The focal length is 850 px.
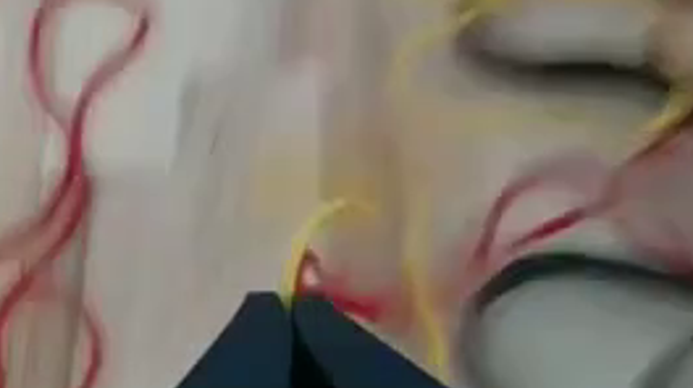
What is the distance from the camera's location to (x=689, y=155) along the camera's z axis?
0.229 metres

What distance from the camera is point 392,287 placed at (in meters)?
0.226

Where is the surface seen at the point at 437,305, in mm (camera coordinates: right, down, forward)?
(22, 28, 223)

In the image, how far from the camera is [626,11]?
245mm

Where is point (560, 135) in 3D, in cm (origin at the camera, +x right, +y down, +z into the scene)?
(5.5, -1.6, 23.7)

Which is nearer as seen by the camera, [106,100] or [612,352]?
[612,352]

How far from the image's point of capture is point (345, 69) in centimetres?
25.3

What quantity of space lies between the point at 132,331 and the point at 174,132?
0.062 meters

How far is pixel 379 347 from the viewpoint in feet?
0.291

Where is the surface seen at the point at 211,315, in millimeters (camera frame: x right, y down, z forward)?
(-37, 33, 229)

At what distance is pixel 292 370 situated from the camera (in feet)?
0.276

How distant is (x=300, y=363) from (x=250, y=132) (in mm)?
168

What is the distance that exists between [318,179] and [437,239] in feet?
0.121

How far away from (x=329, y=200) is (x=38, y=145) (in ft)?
0.312

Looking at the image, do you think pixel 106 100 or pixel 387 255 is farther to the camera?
pixel 106 100

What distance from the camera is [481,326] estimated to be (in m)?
0.218

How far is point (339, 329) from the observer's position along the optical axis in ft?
0.307

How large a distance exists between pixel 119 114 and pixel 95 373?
3.18 inches

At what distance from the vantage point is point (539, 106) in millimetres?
241
